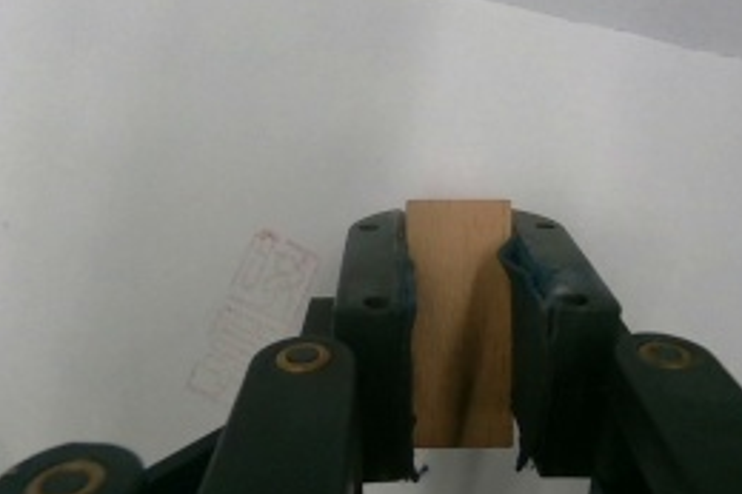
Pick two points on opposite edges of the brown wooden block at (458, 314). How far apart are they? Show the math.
Actual span ~ 3.9 cm
Opposite edges: (457, 200), (461, 446)
Span in pixels = sqrt((461 - 457)**2 + (446 - 200)**2) = 246 px
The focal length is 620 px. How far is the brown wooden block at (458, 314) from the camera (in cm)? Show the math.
Distance = focal length * actual span / span in pixels = 620 * 3.9 / 246 = 9.8 cm
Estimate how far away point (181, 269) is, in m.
0.110
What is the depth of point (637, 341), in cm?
8.0
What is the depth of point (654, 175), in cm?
11.0
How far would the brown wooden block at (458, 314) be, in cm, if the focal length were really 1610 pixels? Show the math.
Distance = focal length * actual span / span in pixels = 1610 * 3.9 / 246 = 25.5 cm
